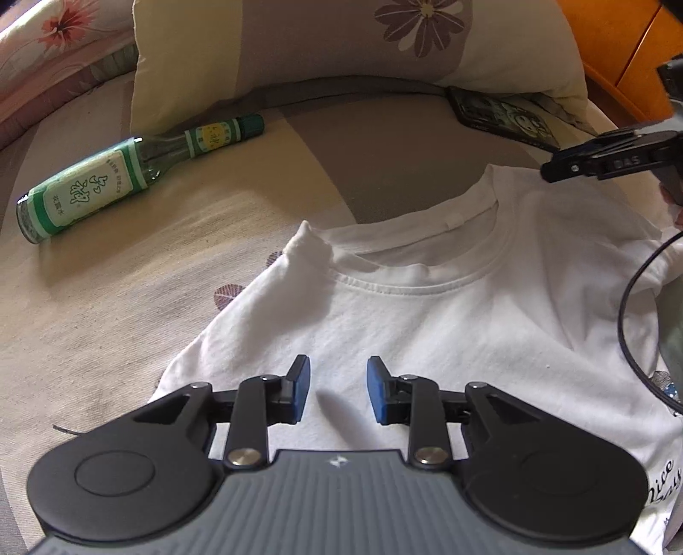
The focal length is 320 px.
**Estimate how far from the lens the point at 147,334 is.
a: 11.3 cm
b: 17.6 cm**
b

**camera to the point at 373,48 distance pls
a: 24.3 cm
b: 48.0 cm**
a

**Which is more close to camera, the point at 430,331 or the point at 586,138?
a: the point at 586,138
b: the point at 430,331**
b

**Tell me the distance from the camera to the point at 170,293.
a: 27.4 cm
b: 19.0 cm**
b

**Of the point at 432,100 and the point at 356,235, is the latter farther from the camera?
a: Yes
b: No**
b

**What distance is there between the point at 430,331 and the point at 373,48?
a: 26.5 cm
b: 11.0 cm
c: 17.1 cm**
a

